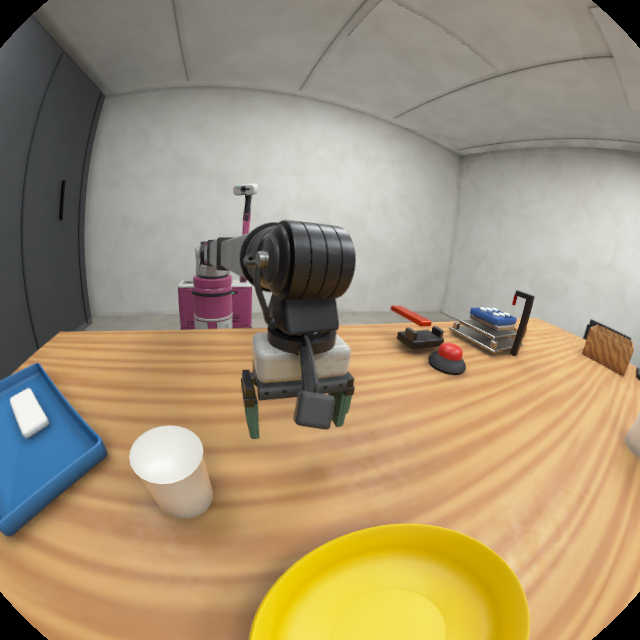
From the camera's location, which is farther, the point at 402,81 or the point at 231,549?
the point at 402,81

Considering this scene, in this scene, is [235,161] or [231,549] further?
[235,161]

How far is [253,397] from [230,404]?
18.6cm

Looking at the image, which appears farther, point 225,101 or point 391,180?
point 391,180

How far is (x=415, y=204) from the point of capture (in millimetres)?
3473

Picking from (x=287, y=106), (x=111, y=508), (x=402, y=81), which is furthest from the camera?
(x=287, y=106)

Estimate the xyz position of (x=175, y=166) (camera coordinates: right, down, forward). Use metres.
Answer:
(-1.700, -1.805, 2.254)

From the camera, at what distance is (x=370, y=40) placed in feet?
3.869

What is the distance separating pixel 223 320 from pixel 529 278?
372.1cm

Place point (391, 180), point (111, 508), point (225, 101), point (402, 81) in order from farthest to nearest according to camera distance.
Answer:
point (391, 180) → point (225, 101) → point (402, 81) → point (111, 508)

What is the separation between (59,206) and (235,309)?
7.260 ft

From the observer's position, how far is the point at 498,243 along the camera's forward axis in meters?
3.075

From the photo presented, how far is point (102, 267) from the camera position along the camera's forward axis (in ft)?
7.546

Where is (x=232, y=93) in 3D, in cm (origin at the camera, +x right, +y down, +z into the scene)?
(-108.4, -280.5, 210.8)

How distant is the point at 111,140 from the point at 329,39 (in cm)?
271.3

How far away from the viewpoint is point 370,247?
3.471m

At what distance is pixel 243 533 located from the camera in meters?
0.187

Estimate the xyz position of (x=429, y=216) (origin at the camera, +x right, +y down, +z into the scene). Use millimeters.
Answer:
(1786, -1688, 3629)

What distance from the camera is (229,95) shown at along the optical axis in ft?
6.916

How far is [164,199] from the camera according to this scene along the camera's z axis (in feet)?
7.718

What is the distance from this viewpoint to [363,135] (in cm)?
284.2

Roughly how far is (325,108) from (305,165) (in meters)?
0.935

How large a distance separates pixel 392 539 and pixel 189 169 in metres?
3.337
